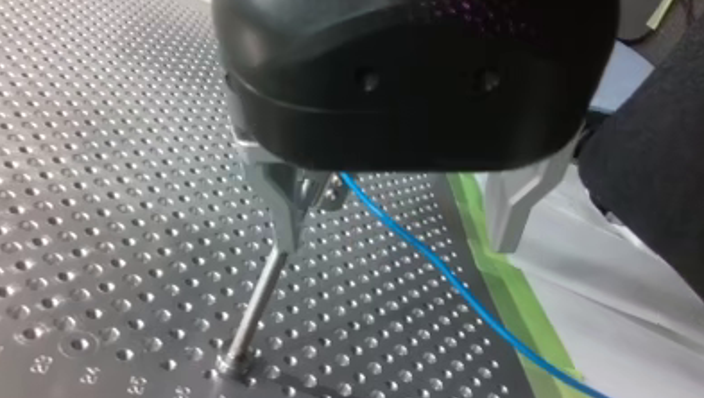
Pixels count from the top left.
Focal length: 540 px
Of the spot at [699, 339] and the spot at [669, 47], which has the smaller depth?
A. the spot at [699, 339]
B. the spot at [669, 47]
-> A
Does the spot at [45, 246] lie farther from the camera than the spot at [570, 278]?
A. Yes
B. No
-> B
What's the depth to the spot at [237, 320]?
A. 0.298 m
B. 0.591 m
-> A
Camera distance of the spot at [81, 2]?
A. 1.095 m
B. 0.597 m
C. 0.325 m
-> B
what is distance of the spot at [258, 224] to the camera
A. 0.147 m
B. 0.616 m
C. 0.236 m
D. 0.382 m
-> D
